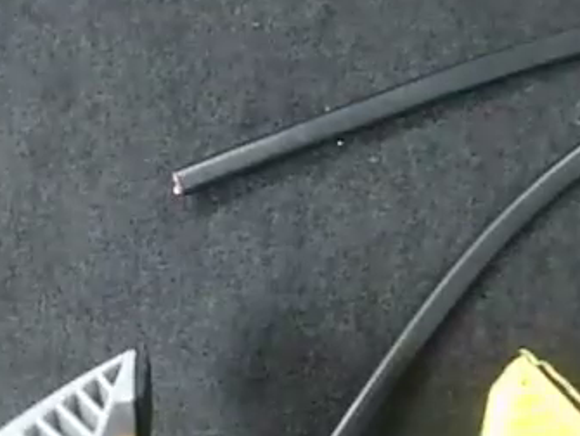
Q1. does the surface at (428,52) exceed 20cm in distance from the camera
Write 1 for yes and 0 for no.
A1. 0

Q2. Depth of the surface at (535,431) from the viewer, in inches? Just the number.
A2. 4.2

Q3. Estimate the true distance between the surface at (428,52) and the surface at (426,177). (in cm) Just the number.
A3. 2.3

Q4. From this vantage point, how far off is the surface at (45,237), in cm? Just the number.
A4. 15.1

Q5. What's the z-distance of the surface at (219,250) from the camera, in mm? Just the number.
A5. 145

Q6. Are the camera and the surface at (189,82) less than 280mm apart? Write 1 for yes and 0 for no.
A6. 1

